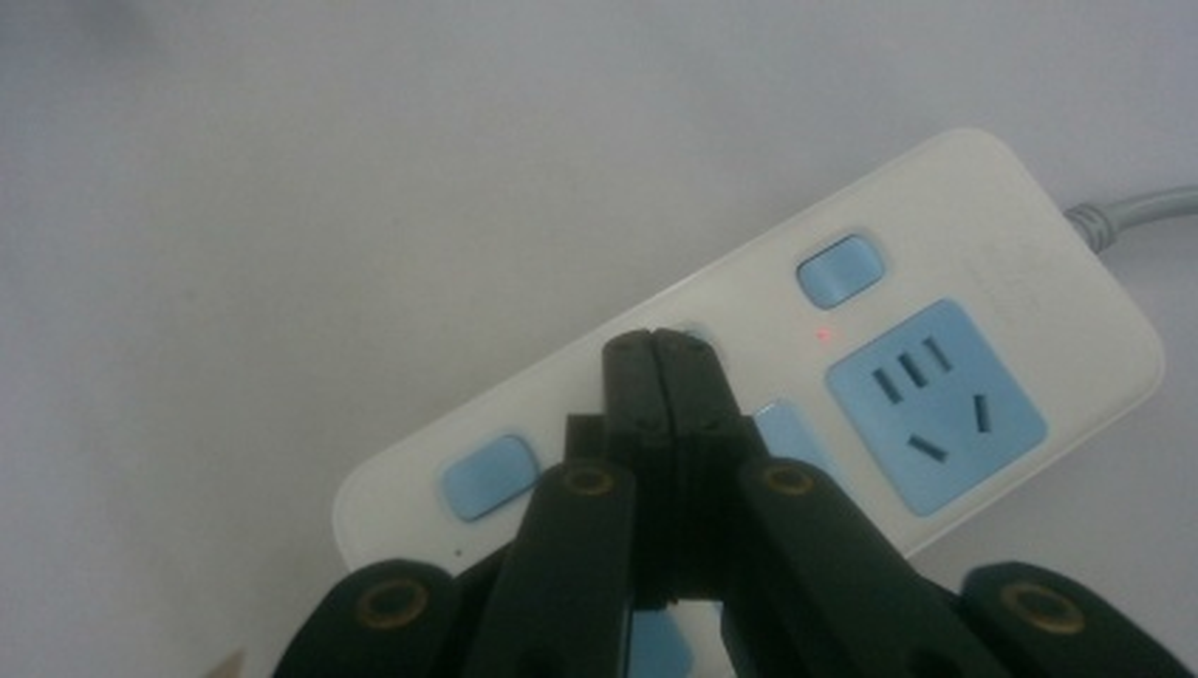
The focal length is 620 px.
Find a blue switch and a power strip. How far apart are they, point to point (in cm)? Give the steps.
Blue switch: at (846, 266), depth ~ 12.9 cm
Power strip: at (930, 334), depth ~ 12.6 cm
Gap in the image plane ~ 2.2 cm
Depth gap = 12.9 - 12.6 = 0.3 cm
Straight-line distance = sqrt(gap in the image plane**2 + depth gap**2) = sqrt(2.2**2 + 0.3**2) = 2.2 cm
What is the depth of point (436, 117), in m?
0.167
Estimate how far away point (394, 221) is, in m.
0.161
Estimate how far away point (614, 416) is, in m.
0.082
